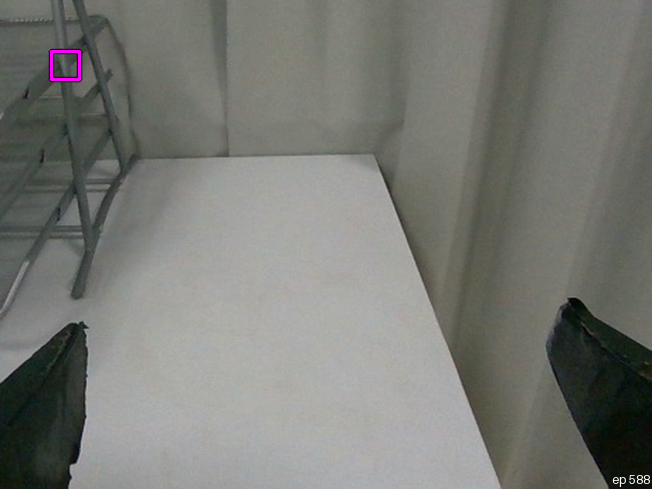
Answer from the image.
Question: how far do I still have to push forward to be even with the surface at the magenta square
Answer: 40.5 centimeters

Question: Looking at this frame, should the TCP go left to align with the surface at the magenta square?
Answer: Yes

